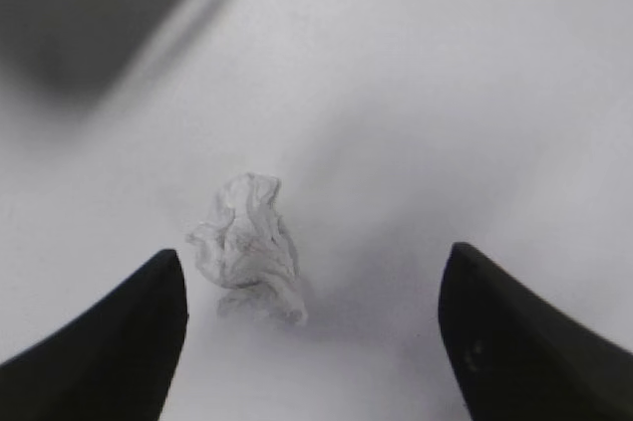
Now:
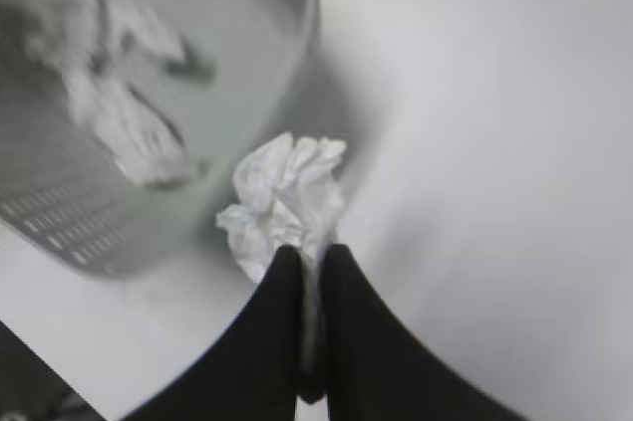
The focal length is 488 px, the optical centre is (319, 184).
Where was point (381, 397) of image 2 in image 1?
on the gripper
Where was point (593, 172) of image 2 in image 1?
out of view
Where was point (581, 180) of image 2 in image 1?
out of view
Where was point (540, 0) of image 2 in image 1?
out of view
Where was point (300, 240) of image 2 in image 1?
moved
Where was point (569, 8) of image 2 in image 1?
out of view
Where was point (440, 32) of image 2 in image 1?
out of view
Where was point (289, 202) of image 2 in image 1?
moved
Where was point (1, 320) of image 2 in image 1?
out of view
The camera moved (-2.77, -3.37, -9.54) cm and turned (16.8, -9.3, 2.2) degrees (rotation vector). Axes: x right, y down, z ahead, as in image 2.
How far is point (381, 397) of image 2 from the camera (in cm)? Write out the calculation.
Match in image 1: it moves with the camera, so can't triangulate
Estimated depth ≈ 6.3 cm
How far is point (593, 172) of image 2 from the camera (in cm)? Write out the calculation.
Match in image 1: out of view, so can't triangulate
Estimated depth ≈ 25.2 cm
